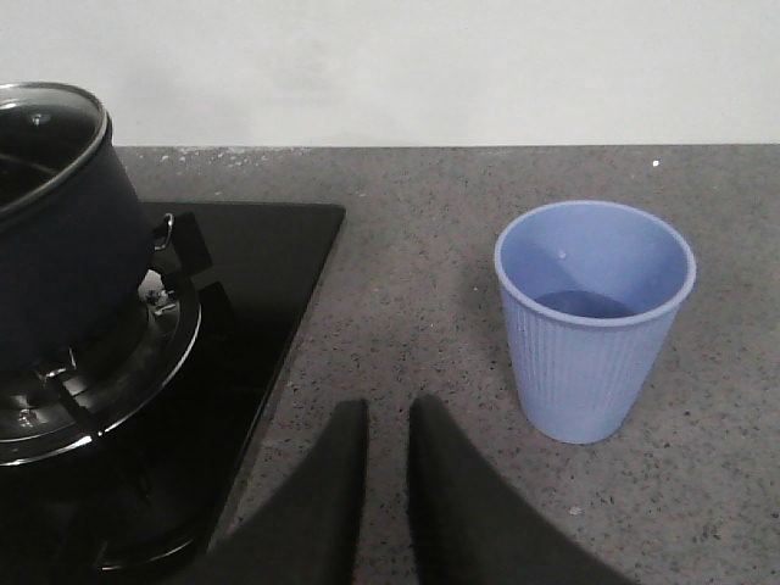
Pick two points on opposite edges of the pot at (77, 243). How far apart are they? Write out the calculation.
Real span ≈ 14.4 cm
Opposite edges: (76, 88), (76, 340)
Span in pixels = 340 - 88 = 252 px
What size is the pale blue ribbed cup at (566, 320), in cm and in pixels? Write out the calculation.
Real span ≈ 11.1 cm
Opposite edges: (523, 406), (625, 205)
Span in pixels = √((625 - 523)² + (406 - 205)²) = 225 px
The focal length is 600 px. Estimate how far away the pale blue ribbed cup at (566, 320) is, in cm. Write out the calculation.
Depth = focal length × real span / span in pixels = 600 × 11.1 / 225 = 29.6 cm
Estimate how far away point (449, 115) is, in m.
0.53
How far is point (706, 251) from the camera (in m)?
0.41
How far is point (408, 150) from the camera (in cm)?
54.5
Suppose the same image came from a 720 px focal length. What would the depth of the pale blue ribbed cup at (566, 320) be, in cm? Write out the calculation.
Depth = focal length × real span / span in pixels = 720 × 11.1 / 225 = 35.5 cm
